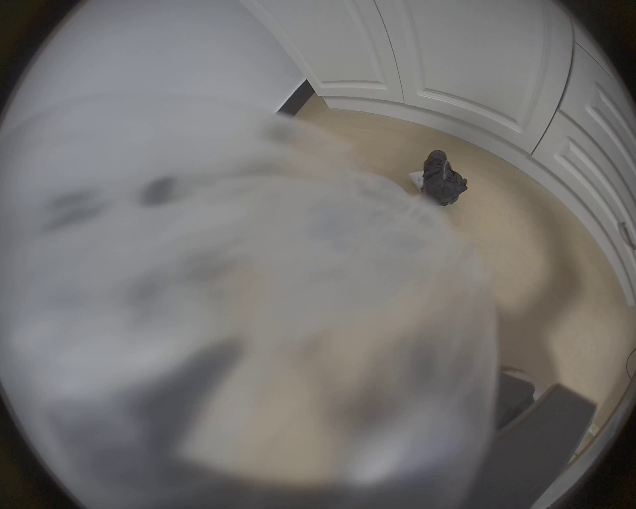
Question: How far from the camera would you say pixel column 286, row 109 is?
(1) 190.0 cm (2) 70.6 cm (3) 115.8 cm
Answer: (2) 70.6 cm

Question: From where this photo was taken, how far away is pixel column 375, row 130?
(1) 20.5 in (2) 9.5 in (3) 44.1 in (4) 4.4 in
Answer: (1) 20.5 in

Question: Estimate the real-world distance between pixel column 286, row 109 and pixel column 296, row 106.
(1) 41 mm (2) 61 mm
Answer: (2) 61 mm

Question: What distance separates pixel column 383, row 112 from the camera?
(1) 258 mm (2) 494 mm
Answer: (2) 494 mm

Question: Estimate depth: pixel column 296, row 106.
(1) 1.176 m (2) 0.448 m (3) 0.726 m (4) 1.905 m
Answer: (3) 0.726 m

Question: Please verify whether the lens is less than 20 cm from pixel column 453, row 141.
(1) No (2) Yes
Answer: (1) No

